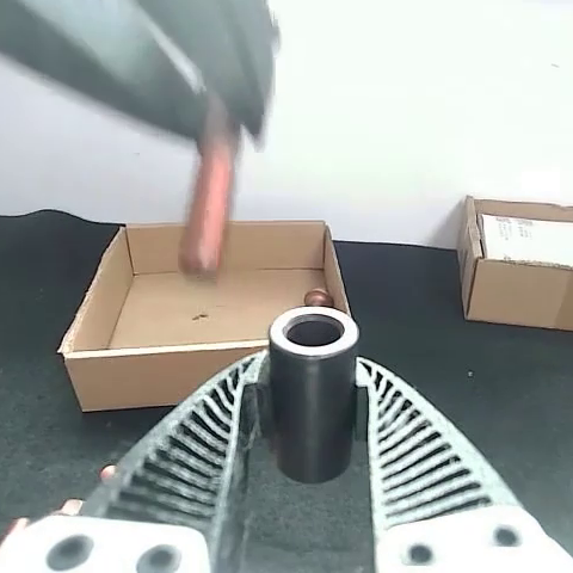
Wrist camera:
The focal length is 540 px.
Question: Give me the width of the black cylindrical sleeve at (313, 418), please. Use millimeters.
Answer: Approx. 21 mm

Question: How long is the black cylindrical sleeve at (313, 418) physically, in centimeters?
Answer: Approx. 4.2 cm

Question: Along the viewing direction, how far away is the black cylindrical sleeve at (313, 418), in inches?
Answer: Approx. 4.8 in

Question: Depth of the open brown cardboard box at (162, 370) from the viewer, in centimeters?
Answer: Approx. 30.1 cm

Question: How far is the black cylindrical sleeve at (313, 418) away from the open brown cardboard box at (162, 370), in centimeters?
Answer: Approx. 20.0 cm

